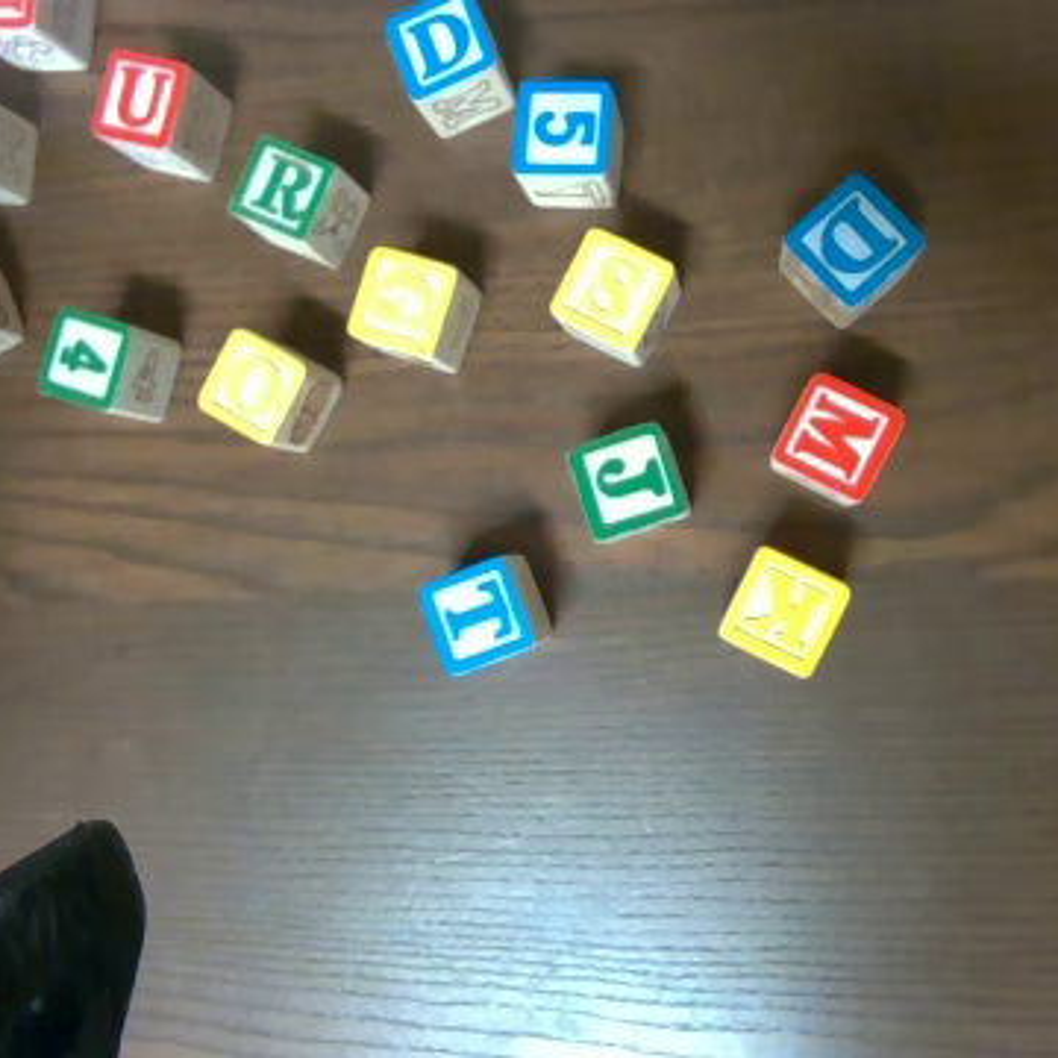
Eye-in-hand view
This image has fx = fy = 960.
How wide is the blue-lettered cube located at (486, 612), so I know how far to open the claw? Roughly 3.5 cm.
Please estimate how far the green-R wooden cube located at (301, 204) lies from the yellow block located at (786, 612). Roughly 20.1 cm.
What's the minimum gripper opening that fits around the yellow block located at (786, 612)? Roughly 3.0 cm.
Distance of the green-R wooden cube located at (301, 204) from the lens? Roughly 30.9 cm.
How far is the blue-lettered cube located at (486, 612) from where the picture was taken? Roughly 29.6 cm.
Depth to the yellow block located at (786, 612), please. Roughly 28.2 cm.
